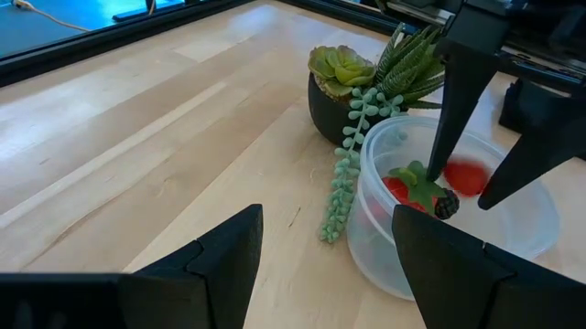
[INFO] camera-nearest of the surface at (152, 27) and the surface at (63, 222): The surface at (63, 222).
[INFO] camera-nearest of the surface at (308, 301) and the surface at (222, 68): The surface at (308, 301).
[INFO] camera-nearest of the surface at (524, 217) and the surface at (335, 178): The surface at (524, 217).
[INFO] real distance the surface at (152, 27) to the surface at (222, 68): 5.6 in.
